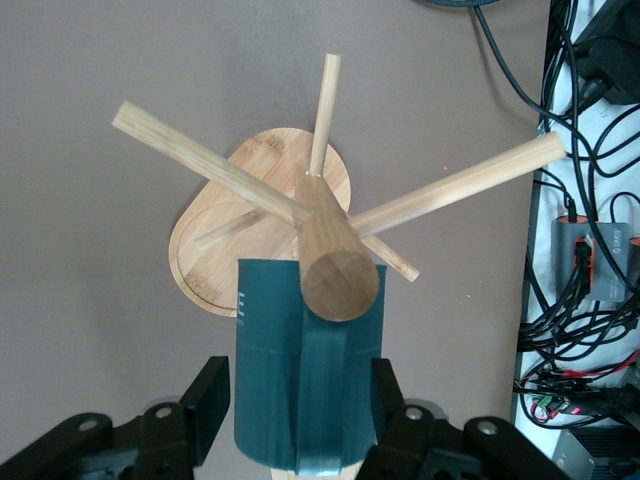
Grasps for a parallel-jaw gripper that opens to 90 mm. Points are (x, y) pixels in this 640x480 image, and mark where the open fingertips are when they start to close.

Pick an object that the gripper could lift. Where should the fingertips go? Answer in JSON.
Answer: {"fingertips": [[526, 128], [552, 102]]}

